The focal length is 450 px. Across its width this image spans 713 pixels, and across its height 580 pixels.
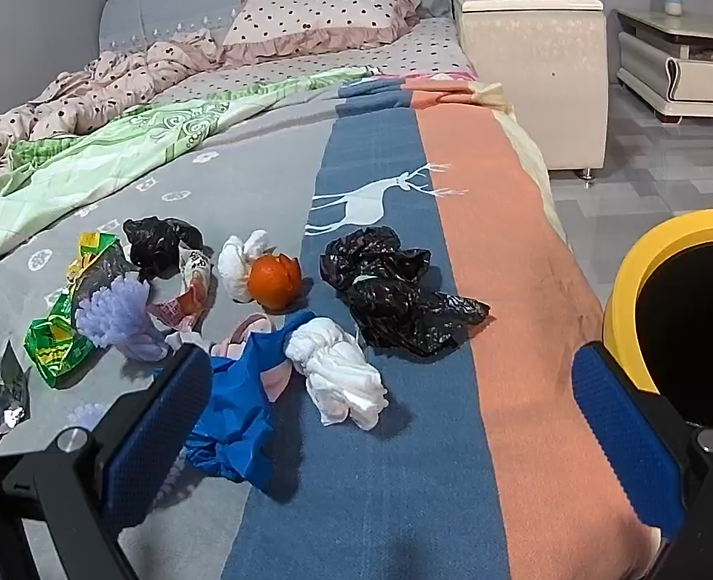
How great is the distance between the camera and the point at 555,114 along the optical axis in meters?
1.217

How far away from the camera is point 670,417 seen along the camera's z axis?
0.070m

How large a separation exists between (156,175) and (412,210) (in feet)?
1.612

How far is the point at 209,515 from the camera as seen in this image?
21.7cm

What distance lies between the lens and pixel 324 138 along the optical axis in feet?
2.088

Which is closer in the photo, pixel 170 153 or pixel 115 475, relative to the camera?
pixel 115 475

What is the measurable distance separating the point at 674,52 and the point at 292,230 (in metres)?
1.991

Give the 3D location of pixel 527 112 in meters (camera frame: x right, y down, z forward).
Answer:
(0.528, -0.538, 1.232)

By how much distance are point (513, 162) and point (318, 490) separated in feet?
1.334

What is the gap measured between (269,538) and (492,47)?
4.319 feet

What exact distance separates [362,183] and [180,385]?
414 mm

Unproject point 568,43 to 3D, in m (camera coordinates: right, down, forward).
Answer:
(0.625, -0.713, 1.067)

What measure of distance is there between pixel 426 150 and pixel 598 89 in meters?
1.005

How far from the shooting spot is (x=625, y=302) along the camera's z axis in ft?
0.815

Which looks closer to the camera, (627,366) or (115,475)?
(115,475)

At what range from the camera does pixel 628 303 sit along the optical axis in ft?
0.811

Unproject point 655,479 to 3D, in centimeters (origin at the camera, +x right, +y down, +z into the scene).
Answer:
(5.3, 3.8, 6.4)

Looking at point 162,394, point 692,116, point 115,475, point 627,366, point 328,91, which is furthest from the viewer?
point 692,116

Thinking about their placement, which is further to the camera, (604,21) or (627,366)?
(604,21)

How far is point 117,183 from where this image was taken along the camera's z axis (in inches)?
26.48

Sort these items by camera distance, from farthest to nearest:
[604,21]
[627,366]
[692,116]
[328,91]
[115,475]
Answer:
[692,116], [604,21], [328,91], [627,366], [115,475]

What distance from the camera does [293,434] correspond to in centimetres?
25.5

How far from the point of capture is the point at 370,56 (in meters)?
1.312
